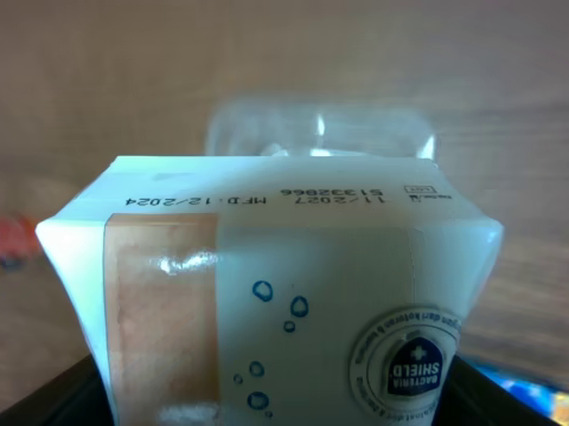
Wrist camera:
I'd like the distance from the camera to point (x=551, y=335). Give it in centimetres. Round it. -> 29
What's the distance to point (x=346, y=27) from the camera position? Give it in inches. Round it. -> 13
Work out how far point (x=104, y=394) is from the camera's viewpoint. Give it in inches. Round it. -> 3
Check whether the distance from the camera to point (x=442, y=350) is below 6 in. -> Yes
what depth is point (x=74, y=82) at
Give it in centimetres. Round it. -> 36
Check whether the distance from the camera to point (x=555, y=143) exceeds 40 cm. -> No
